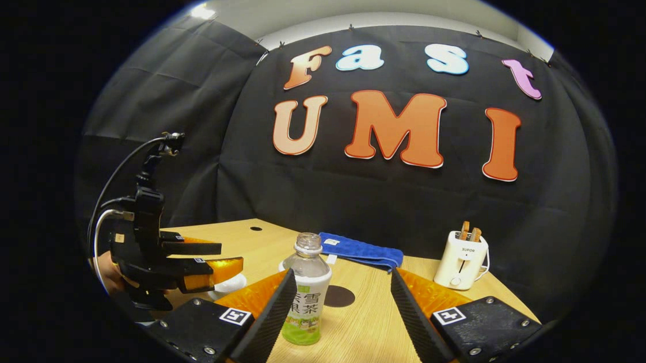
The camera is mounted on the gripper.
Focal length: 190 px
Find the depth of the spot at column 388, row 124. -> Maybe 60.4cm.
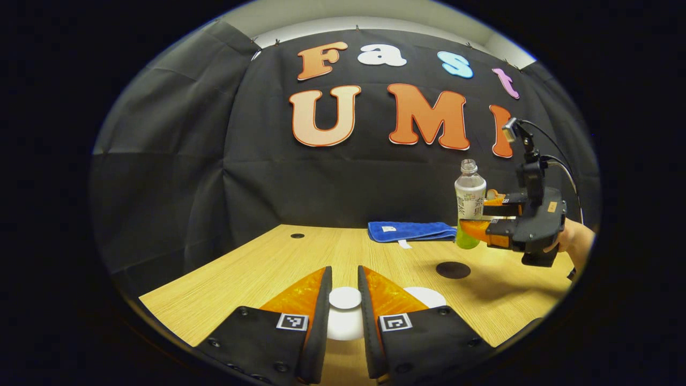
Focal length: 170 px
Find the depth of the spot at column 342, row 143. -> Maybe 67.5cm.
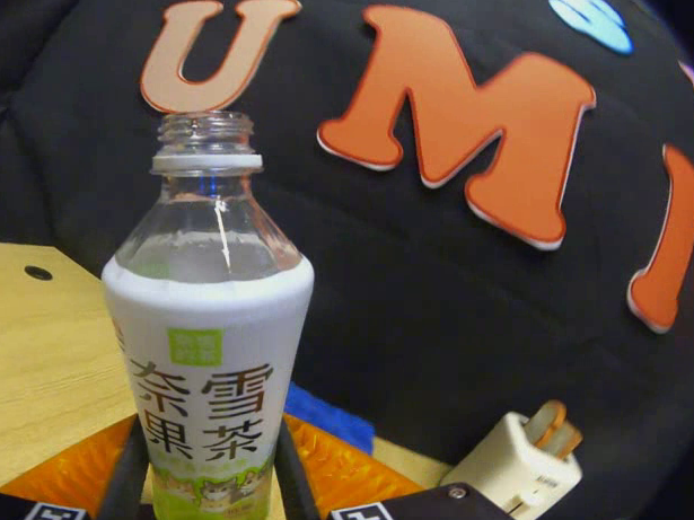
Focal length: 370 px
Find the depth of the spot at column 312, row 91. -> Maybe 46.7cm.
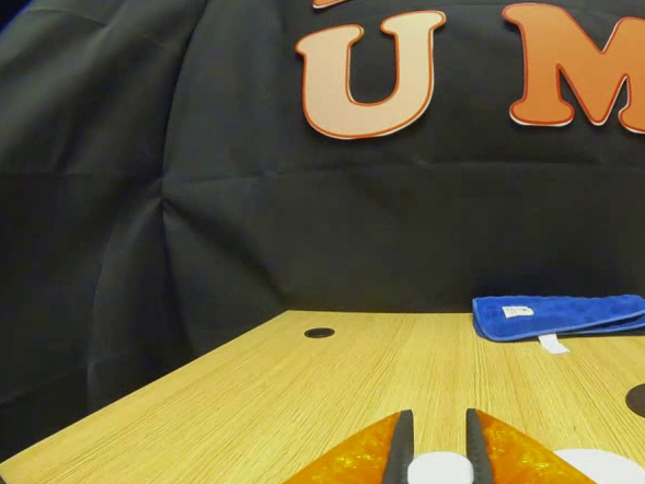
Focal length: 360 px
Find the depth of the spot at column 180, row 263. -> Maybe 74.0cm.
